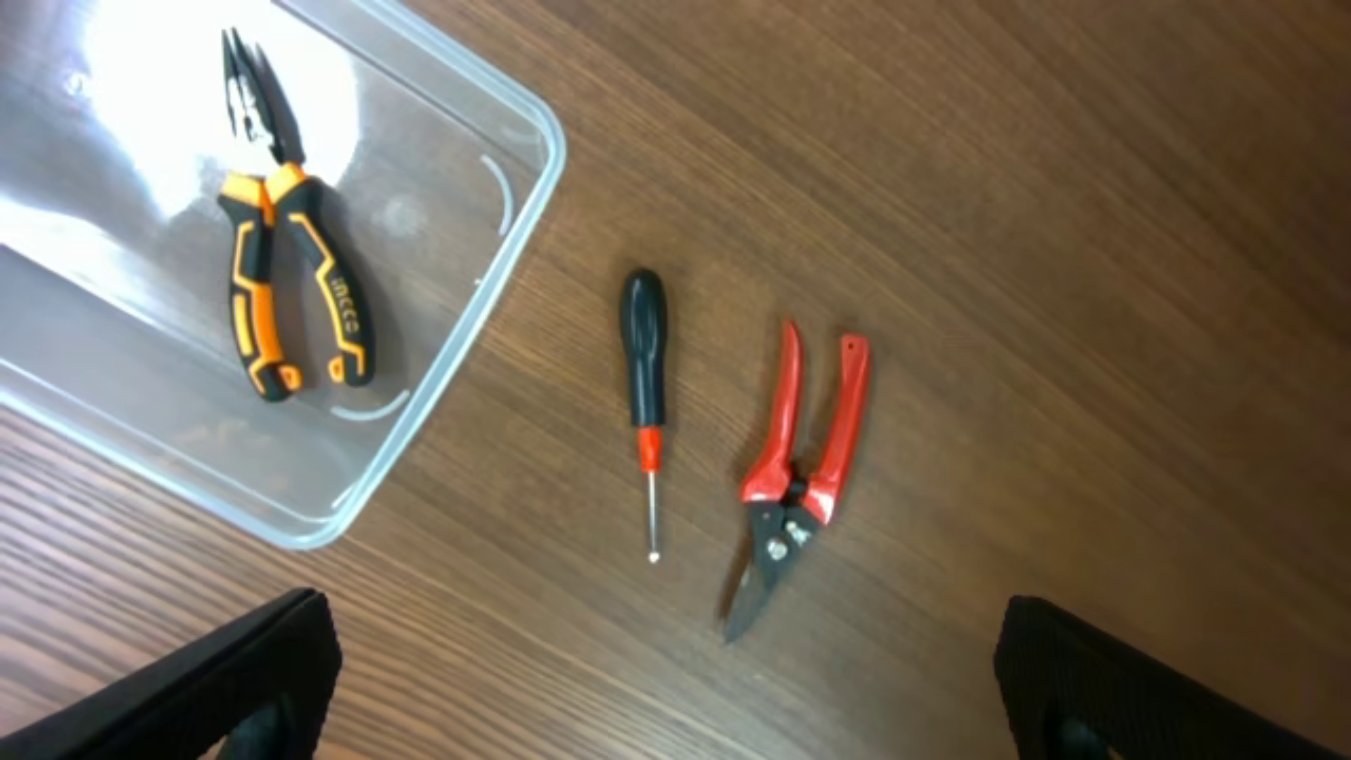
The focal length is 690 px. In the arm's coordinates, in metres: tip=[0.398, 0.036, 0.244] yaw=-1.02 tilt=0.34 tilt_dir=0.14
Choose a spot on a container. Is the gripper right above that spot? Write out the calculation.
Container: at (429, 138)
Going straight down, the gripper lands at: (601, 387)
Gap right in the picture: about -0.082 m
Gap up in the picture: about 0.119 m
Picture right, in the arm's axes = (cos(yaw), sin(yaw)) = (cos(-1.02), sin(-1.02)) = (0.523, -0.852)
Picture up, in the arm's axes = (-sin(yaw), cos(yaw)) = (0.852, 0.523)
Move = gap right * picture right + gap up * picture up = -0.082 * (0.523, -0.852) + 0.119 * (0.852, 0.523) = (0.059, 0.132) m
New position = tip + move = (0.398, 0.036) + (0.059, 0.132) = (0.457, 0.168) m
Length of the move = sqrt(0.059^2 + 0.132^2) = 0.145 m
Lined up (within 0.02 m)? 0.145 >= 0.02, so no
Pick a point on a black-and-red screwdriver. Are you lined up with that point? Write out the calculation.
Black-and-red screwdriver: at (640, 298)
Going straight down, the gripper lands at: (601, 387)
Gap right in the picture: about 0.018 m
Gap up in the picture: about 0.044 m
Picture right, in the arm's axes = (cos(yaw), sin(yaw)) = (cos(-1.02), sin(-1.02)) = (0.523, -0.852)
Picture up, in the arm's axes = (-sin(yaw), cos(yaw)) = (0.852, 0.523)
Move = gap right * picture right + gap up * picture up = 0.018 * (0.523, -0.852) + 0.044 * (0.852, 0.523) = (0.047, 0.008) m
New position = tip + move = (0.398, 0.036) + (0.047, 0.008) = (0.445, 0.044) m
Length of the move = sqrt(0.047^2 + 0.008^2) = 0.048 m
Lined up (within 0.02 m)? 0.048 >= 0.02, so no
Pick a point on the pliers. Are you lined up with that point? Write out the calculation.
Pliers: at (790, 503)
Going straight down, the gripper lands at: (601, 387)
Gap right in the picture: about 0.096 m
Gap up in the picture: about -0.060 m
Picture right, in the arm's axes = (cos(yaw), sin(yaw)) = (cos(-1.02), sin(-1.02)) = (0.523, -0.852)
Picture up, in the arm's axes = (-sin(yaw), cos(yaw)) = (0.852, 0.523)
Move = gap right * picture right + gap up * picture up = 0.096 * (0.523, -0.852) + (-0.060) * (0.852, 0.523) = (-0.001, -0.113) m
New position = tip + move = (0.398, 0.036) + (-0.001, -0.113) = (0.397, -0.077) m
Length of the move = sqrt((-0.001)^2 + (-0.113)^2) = 0.113 m
Lined up (within 0.02 m)? 0.113 >= 0.02, so no
